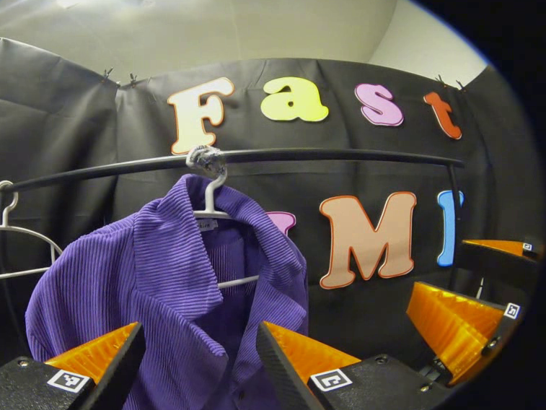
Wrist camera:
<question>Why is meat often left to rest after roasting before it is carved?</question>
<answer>So it keeps more of its juices</answer>
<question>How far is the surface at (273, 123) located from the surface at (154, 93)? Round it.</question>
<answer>54cm</answer>
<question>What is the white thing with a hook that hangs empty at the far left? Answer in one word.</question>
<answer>Hanger</answer>
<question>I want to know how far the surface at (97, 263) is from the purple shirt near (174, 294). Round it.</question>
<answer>7cm</answer>
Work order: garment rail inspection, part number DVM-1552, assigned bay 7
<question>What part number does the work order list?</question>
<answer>DVM-1552</answer>
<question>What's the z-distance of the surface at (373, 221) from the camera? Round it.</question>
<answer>62cm</answer>
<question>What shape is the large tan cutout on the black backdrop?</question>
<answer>It is shaped like a capital letter M.</answer>
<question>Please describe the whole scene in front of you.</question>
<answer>A purple ribbed garment with a collar hangs from a dark rail in front of a black fabric backdrop. Colorful cutout letters are fixed to the backdrop, and a pale surface shows above it. Orange and black gripper fingers with small square markers reach in along the bottom, and more orange and black parts are at the right.</answer>
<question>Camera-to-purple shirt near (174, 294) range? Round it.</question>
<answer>16cm</answer>
